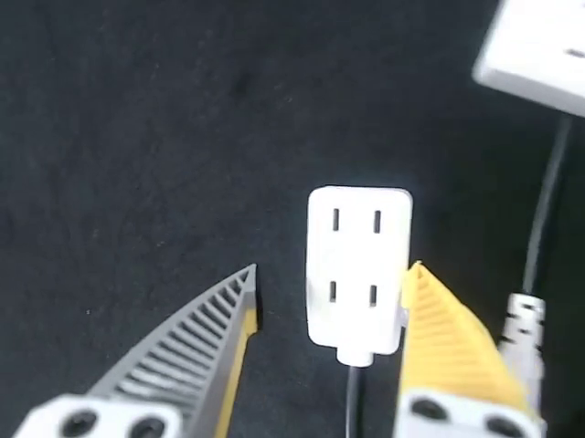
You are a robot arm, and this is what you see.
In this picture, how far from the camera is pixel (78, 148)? ~172 mm
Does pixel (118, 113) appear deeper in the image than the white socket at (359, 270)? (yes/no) yes
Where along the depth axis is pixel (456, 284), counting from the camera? ~133 mm
